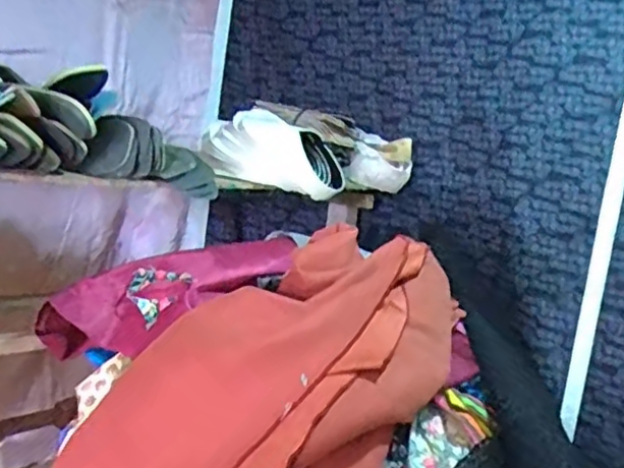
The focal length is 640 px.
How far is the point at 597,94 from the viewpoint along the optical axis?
1112mm

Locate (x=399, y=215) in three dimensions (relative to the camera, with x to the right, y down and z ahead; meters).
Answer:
(0.195, -0.042, 1.421)

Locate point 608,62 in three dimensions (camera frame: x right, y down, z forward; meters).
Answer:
(0.513, -0.297, 1.105)

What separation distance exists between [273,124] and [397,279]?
14.14 inches

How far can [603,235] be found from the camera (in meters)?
1.118

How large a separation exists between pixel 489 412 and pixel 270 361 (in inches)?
12.57

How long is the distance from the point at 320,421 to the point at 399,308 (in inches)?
8.47

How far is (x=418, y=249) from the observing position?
3.191ft

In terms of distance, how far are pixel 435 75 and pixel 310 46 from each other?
1.109 ft

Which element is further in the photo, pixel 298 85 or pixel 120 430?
pixel 298 85

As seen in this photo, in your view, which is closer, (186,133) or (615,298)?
(615,298)

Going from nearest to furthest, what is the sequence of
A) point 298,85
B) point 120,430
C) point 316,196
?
point 120,430 → point 316,196 → point 298,85

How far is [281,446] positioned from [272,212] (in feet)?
3.277

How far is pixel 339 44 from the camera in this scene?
58.25 inches

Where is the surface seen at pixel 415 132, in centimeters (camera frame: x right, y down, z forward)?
(22.0, -21.5, 135.4)

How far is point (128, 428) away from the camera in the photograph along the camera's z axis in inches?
30.33

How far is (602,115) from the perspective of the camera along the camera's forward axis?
110.8 cm

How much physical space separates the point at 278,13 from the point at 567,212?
825 millimetres

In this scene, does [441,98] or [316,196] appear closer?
[316,196]

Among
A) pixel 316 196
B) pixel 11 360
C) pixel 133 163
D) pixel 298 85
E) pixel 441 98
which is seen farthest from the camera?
pixel 298 85

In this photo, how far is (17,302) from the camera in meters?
1.031

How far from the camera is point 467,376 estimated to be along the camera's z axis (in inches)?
36.74

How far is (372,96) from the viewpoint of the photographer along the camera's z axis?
56.44 inches
